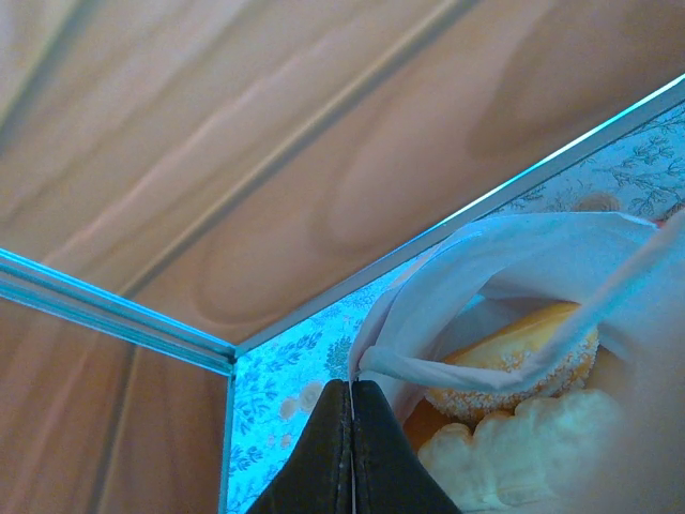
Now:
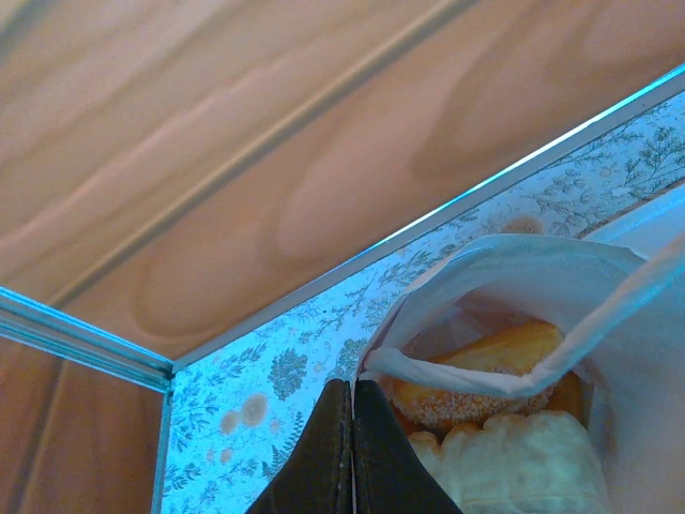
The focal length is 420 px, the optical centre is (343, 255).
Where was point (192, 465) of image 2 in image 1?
[254, 448]
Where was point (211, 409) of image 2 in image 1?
[270, 395]
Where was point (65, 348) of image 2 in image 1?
[137, 335]
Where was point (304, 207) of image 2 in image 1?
[355, 192]
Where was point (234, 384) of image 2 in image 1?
[292, 371]
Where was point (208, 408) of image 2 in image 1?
[268, 394]
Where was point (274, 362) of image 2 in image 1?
[330, 350]
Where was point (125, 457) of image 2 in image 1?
[195, 437]
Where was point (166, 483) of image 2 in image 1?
[231, 464]
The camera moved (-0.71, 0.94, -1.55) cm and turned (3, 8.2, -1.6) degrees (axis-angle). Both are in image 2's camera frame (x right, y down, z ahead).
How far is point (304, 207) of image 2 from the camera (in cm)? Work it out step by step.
In image 1: (355, 192)
Lens distortion: small
Without the rotation = (355, 192) rotated by (-3, -8.2, 1.6) degrees = (296, 214)
Parallax in x = 296 - 304 = -8 px, too small to triangulate
Depth ~ 49.4 cm
